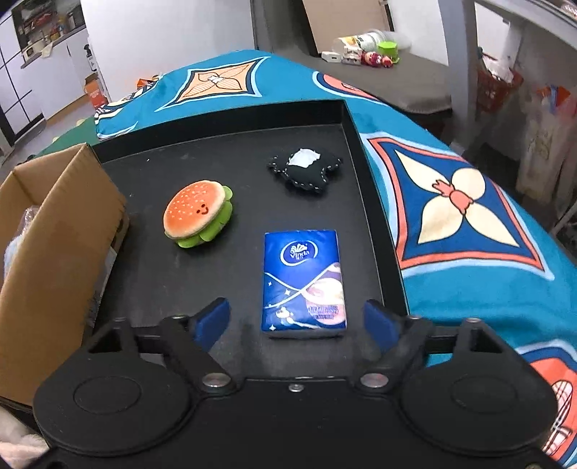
**in the image, relative to the black stitched plush seen at (306, 169), is the burger plush seen at (196, 213) left or right? Return JSON.**
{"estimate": "left"}

**Is the blue tissue pack narrower than a width of 10 cm? Return JSON.**
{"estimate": true}

**Would you say the black tray seen at (234, 144) is closer to the viewer than the burger plush seen at (196, 213), or farther from the viewer? Return JSON.**
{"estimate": "farther"}

